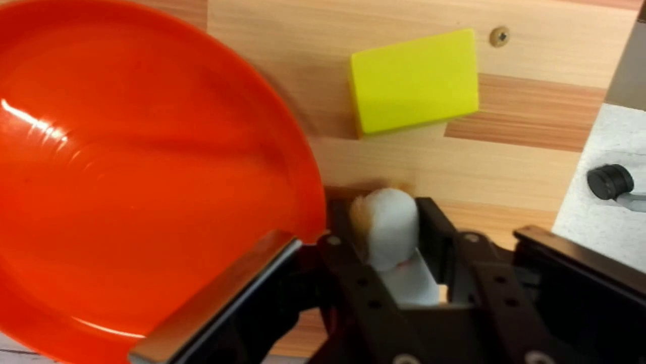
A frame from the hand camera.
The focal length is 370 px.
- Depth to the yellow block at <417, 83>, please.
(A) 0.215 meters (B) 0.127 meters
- B
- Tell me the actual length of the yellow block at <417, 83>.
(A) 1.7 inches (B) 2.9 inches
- A
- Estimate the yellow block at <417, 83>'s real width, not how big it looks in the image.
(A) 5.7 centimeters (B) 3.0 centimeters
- B
